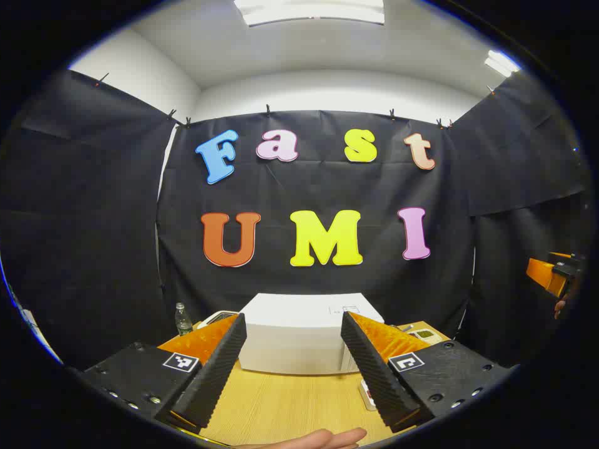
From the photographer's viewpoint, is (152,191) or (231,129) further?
(231,129)

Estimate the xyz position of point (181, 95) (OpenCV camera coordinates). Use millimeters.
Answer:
(-908, -1142, 1013)

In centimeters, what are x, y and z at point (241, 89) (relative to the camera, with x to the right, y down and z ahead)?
(-44.3, -119.1, 116.0)

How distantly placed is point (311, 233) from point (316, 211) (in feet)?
0.41

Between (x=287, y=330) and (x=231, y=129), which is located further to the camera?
(x=231, y=129)

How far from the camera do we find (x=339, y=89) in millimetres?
1116

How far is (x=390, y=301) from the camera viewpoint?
822 mm

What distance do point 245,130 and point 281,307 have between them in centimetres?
103.8

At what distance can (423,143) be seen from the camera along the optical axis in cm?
95.1

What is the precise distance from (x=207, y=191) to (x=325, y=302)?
0.82 m

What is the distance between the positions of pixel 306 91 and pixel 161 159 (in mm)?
1080

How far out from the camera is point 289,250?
910 millimetres

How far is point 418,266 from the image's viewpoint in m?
0.83

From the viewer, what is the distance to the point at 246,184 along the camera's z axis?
37.69 inches

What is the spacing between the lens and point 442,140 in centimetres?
91.9

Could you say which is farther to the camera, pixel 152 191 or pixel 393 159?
pixel 393 159

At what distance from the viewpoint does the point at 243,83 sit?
120.2 centimetres

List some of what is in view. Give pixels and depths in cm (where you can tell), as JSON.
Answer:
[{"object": "wooden table", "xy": [288, 405]}, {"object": "water bottle", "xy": [183, 319]}, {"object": "white microwave", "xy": [301, 340], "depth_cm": 41.7}]
